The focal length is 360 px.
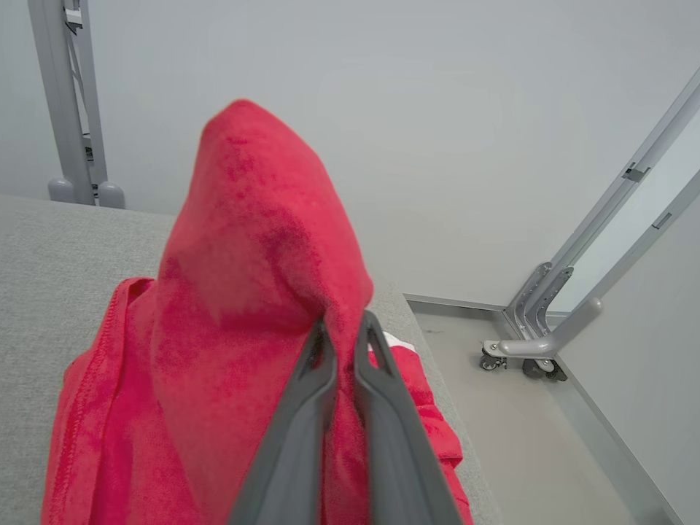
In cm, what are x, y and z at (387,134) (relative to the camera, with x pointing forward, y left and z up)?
(61.2, -6.0, 21.1)

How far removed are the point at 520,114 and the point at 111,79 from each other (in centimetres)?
62.0

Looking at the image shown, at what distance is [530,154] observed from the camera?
0.656 metres

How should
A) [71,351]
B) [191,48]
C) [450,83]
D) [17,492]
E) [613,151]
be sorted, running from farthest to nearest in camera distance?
[613,151] > [450,83] > [191,48] > [71,351] > [17,492]

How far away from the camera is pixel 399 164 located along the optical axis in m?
0.644

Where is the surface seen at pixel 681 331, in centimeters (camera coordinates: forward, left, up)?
(49.2, -46.1, -9.5)

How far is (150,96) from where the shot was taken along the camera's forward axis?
52.0cm

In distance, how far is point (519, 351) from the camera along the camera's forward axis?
0.736 m

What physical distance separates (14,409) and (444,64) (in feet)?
2.063

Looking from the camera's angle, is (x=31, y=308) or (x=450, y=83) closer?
(x=31, y=308)

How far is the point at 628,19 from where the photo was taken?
0.547 m

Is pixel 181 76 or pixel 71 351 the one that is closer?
pixel 71 351

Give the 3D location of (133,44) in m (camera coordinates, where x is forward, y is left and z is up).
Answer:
(0.481, 0.288, 0.290)

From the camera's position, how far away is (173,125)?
21.69 inches

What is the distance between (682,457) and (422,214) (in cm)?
54.2

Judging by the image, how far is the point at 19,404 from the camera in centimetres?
19.7

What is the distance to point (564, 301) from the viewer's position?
83.2 centimetres

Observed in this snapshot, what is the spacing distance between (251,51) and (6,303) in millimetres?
435

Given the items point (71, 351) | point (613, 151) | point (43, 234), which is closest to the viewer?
point (71, 351)

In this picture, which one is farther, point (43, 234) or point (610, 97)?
point (610, 97)

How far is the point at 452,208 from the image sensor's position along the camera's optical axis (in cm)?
71.0

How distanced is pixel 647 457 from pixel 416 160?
23.51 inches

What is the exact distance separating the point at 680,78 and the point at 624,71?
111mm
